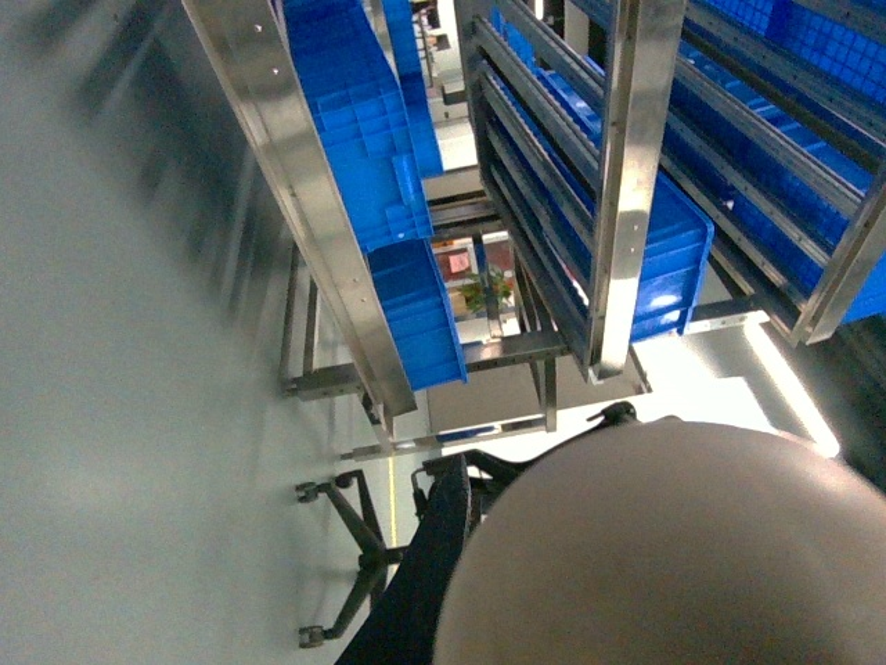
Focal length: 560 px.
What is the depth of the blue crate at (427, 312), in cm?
122.5
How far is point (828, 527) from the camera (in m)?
0.074
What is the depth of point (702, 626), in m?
0.067
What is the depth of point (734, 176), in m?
1.479
